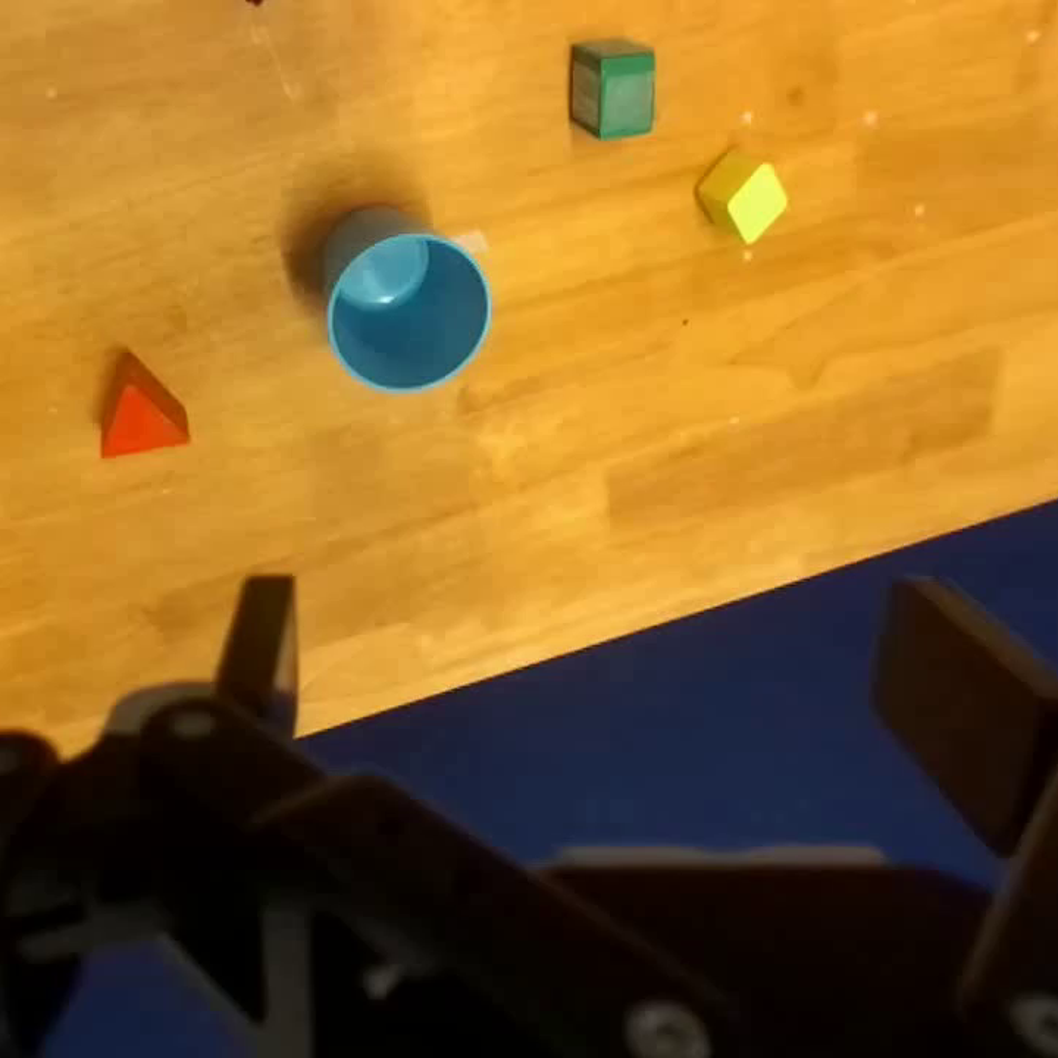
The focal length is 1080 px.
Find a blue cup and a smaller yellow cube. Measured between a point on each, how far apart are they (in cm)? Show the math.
Blue cup: at (404, 318), depth ≈ 57.6 cm
Smaller yellow cube: at (744, 197), depth ≈ 56.6 cm
Difference across the image ≈ 18.8 cm
Depth difference = 57.6 - 56.6 = 1.0 cm
Straight-line distance = √(difference across the image² + depth difference²) = √(18.8² + 1.0²) = 18.8 cm
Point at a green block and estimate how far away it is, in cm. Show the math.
Pixel: (614, 90)
Opposite edges: (569, 90), (654, 90)
Apparent size = 654 - 569 = 85 px
Physical size ≈ 4.2 cm
Depth = focal length · physical size / apparent size = 1080 · 4.2 / 85 = 53.4 cm
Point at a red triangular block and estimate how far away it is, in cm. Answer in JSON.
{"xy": [144, 413], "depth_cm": 54.7}
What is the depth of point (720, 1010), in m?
0.076
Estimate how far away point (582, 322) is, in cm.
61.2
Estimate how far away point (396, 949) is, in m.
0.081
